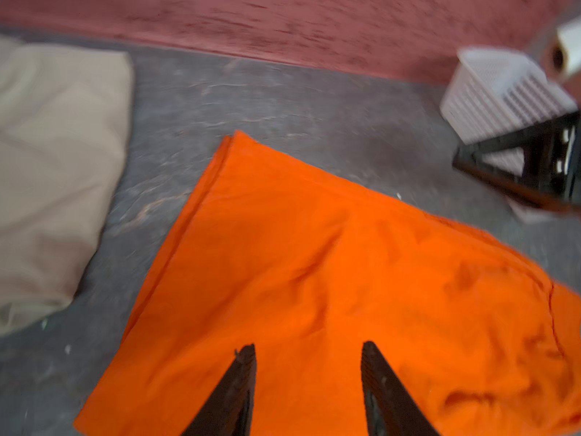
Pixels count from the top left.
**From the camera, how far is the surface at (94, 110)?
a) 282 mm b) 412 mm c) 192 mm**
a

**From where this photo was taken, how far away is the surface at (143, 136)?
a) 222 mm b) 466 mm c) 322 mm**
c

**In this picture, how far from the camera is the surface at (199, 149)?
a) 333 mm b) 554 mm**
a

